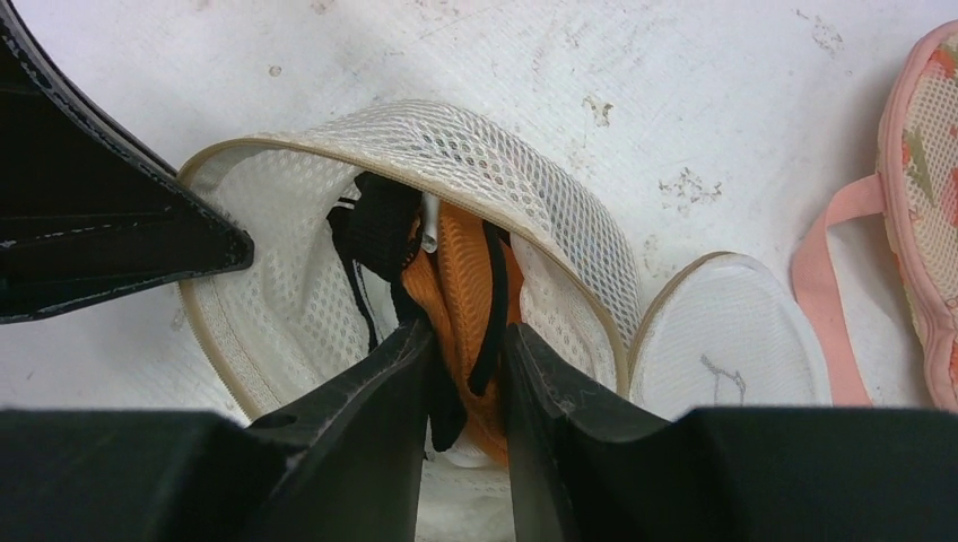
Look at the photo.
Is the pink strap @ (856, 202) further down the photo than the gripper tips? no
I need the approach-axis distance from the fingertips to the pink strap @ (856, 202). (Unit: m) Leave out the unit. 0.114
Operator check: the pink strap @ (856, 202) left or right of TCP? right
